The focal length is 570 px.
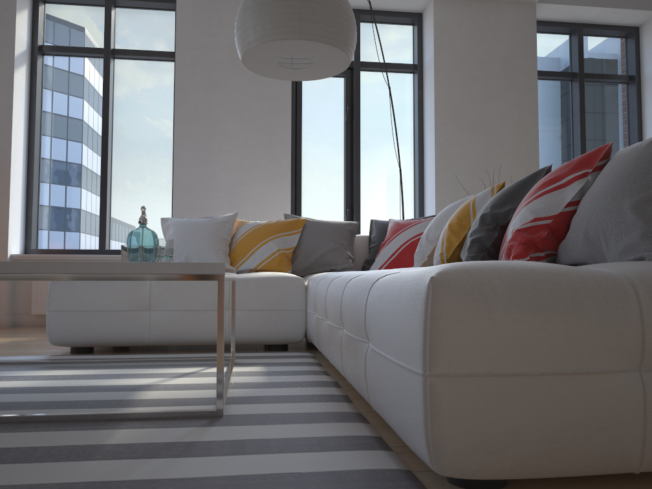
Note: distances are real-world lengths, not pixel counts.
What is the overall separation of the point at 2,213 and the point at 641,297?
4.87 meters

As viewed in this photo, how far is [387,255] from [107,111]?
3.10 metres

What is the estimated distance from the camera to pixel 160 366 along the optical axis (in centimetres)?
253

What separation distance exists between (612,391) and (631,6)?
5715 millimetres

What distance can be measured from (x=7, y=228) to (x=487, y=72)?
4385 millimetres

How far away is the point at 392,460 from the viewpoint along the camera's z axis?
1.23 metres

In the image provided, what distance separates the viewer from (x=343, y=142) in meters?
5.56

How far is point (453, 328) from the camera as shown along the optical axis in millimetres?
994

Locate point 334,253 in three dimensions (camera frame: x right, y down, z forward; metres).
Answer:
(0.05, 0.06, 3.81)

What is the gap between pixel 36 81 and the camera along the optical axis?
201 inches

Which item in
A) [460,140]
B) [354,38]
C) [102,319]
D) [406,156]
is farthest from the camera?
[406,156]

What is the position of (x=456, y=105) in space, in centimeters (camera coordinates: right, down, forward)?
(119, -127, 524)

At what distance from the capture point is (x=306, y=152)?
18.1ft

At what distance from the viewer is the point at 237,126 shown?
196 inches

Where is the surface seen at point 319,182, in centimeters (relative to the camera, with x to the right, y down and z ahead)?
(-6, -60, 551)

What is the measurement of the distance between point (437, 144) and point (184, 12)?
251cm

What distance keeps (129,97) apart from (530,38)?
12.4ft

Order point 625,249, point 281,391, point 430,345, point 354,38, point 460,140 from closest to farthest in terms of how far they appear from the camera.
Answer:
point 430,345 → point 625,249 → point 281,391 → point 354,38 → point 460,140

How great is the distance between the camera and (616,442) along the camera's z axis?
103 cm

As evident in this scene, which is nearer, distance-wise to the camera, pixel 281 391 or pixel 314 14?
pixel 281 391

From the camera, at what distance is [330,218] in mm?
5498

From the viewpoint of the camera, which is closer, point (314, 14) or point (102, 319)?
point (314, 14)

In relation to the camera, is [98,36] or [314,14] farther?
[98,36]
